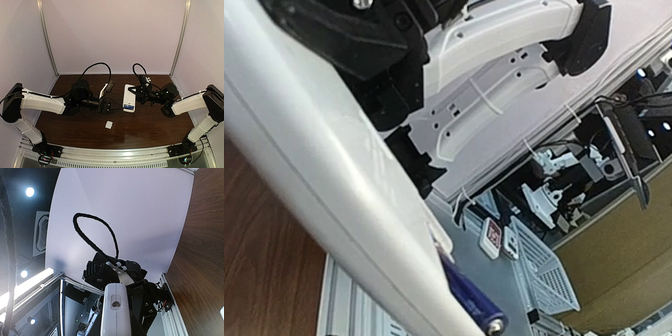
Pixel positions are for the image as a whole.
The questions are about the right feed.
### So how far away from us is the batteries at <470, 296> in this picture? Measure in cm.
9.8 cm

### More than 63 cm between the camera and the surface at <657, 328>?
yep

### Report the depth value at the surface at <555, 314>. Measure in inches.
39.0 in

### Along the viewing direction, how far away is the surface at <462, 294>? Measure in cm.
9.7 cm

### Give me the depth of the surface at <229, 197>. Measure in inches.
13.8 in

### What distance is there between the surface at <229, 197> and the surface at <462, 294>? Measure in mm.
350 mm

